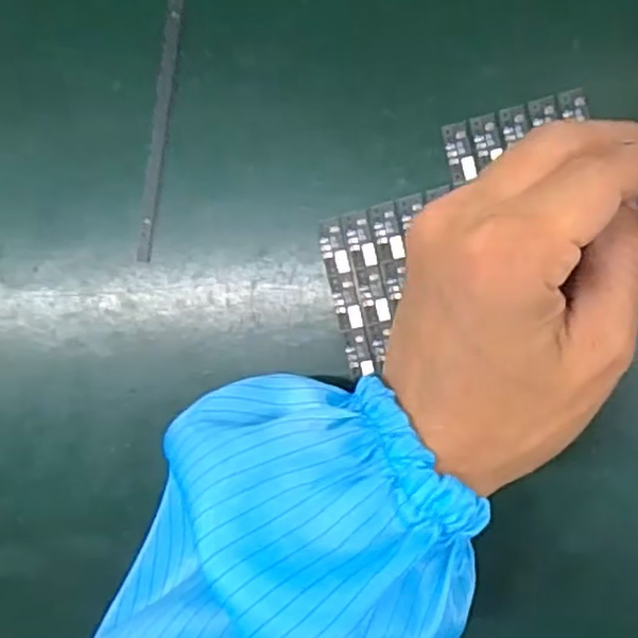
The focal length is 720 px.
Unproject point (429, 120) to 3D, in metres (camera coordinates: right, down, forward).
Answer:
(0.039, -0.069, 0.255)

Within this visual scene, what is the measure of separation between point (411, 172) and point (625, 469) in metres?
0.13

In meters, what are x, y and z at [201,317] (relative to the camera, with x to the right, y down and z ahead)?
(-0.043, 0.000, 0.275)

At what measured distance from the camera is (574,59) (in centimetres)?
24.1

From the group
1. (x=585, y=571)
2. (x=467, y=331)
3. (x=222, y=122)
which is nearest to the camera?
(x=467, y=331)

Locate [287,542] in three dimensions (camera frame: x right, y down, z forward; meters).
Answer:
(-0.008, 0.061, 0.197)

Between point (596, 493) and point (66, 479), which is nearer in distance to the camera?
point (596, 493)

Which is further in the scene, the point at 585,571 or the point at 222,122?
the point at 222,122

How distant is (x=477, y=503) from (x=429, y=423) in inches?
1.07

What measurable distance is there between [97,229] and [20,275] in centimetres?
3.7

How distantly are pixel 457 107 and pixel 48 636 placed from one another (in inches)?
9.88

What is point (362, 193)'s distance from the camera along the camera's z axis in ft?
0.85

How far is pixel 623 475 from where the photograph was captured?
0.24 m

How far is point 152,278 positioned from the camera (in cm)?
27.9

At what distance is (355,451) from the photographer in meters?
0.21

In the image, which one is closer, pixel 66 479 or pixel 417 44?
pixel 417 44

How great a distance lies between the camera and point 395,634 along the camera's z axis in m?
0.19

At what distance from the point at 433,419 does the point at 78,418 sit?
154 millimetres

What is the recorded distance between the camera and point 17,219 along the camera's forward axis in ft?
0.98

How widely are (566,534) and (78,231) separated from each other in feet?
0.70

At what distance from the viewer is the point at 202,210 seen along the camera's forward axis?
10.81 inches

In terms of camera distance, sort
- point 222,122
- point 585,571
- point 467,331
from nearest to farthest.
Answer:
1. point 467,331
2. point 585,571
3. point 222,122

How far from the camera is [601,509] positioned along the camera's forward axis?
0.778 feet
